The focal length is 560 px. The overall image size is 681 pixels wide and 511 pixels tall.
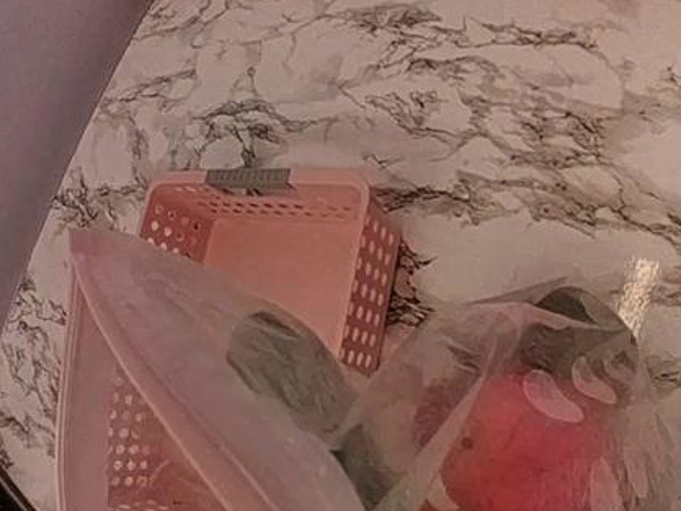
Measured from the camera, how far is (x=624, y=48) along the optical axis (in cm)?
38.9

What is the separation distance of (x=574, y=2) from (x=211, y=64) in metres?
0.38

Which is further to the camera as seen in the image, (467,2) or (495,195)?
(467,2)

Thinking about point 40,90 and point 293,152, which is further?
point 40,90

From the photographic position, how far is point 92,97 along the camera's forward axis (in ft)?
2.41

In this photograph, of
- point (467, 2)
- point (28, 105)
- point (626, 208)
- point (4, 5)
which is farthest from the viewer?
point (28, 105)

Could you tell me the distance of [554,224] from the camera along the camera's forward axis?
382mm

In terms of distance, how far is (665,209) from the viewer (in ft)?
1.14

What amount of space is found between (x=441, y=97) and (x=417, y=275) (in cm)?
15.2

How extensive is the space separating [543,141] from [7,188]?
0.67 m

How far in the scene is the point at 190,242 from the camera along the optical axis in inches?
19.67

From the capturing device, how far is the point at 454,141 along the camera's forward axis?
435 millimetres

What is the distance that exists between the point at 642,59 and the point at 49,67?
71.2cm

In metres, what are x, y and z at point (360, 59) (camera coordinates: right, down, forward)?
(0.018, -0.181, 0.501)

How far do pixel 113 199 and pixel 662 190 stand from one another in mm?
551

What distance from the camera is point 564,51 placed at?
0.41m

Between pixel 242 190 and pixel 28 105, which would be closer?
pixel 242 190

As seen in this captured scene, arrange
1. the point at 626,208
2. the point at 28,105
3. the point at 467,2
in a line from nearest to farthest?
the point at 626,208 → the point at 467,2 → the point at 28,105

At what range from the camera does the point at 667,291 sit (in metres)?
0.33

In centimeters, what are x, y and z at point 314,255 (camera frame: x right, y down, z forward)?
(-2.1, 0.0, 46.1)

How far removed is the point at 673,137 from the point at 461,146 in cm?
16.5

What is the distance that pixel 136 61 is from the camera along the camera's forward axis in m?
0.67

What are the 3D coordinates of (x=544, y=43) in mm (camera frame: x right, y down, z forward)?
(167, -175, 421)
